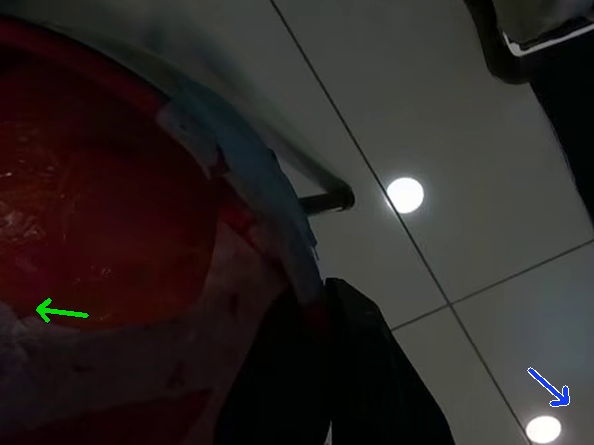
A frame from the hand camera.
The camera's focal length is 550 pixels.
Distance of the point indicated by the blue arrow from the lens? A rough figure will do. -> ~831 mm
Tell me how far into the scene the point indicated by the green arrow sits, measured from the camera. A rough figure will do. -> ~162 mm
